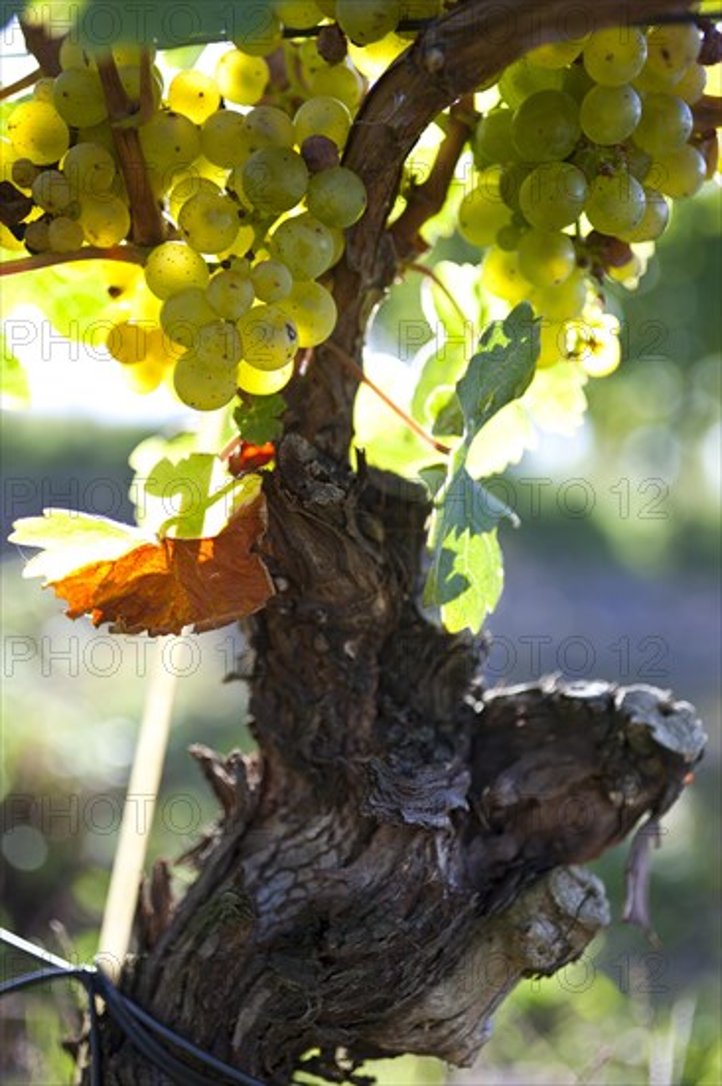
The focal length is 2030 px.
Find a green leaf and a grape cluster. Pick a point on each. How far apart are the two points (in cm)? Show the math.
Green leaf: at (72, 542), depth ≈ 41.5 cm
Grape cluster: at (582, 174), depth ≈ 41.2 cm
Offset across the image ≈ 12.8 cm
Depth offset = 41.5 - 41.2 = 0.3 cm
Straight-line distance = √(offset across the image² + depth offset²) = √(12.8² + 0.3²) = 12.8 cm
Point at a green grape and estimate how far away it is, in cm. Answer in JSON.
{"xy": [484, 210], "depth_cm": 44.0}
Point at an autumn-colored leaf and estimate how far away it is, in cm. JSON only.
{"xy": [176, 581], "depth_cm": 41.0}
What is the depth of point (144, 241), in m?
0.409
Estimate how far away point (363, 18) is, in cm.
39.1
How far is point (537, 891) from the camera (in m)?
0.462
